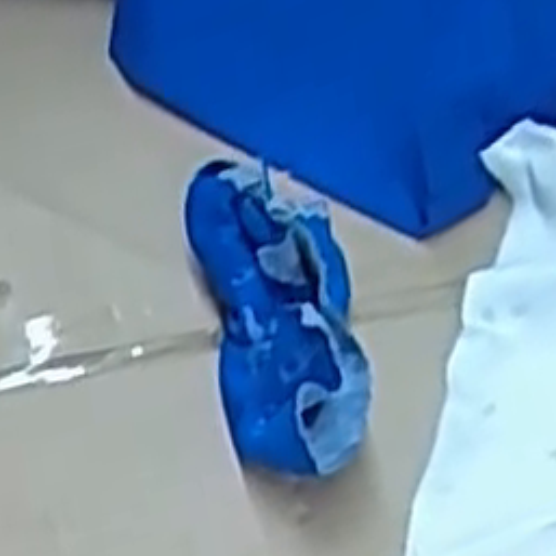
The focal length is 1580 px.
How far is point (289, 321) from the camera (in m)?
0.29
